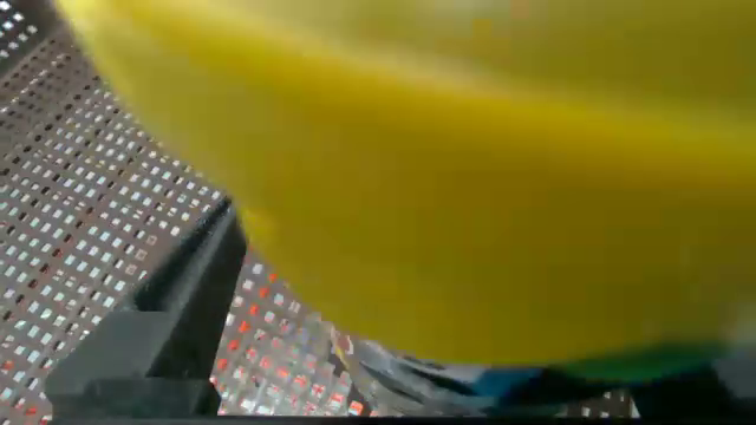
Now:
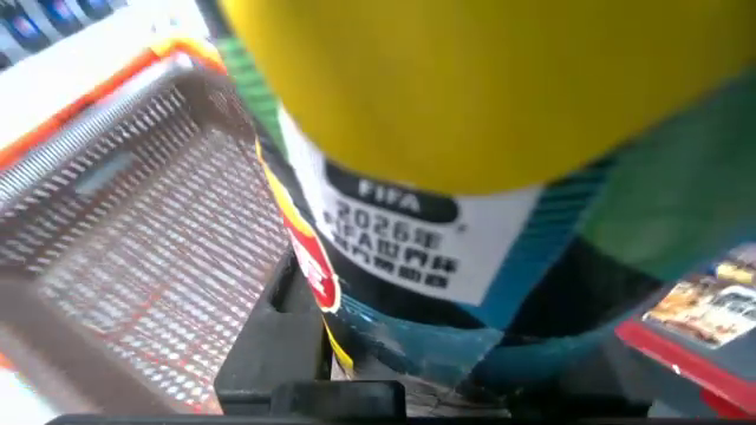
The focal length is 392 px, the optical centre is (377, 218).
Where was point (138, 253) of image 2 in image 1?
out of view
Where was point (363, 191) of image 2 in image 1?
moved
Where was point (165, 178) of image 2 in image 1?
out of view
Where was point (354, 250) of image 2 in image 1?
moved
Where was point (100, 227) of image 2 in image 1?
out of view
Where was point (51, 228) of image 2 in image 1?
out of view
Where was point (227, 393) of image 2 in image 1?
moved
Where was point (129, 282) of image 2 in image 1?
out of view
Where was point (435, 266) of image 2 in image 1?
moved
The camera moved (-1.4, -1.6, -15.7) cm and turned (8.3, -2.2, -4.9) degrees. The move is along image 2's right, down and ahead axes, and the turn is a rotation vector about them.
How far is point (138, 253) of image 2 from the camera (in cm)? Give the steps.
Match in image 1: out of view, so can't triangulate
Depth by eye ≈ 43.4 cm
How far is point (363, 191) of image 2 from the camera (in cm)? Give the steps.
Match in image 1: it moved, so can't triangulate
Depth by eye ≈ 4.3 cm
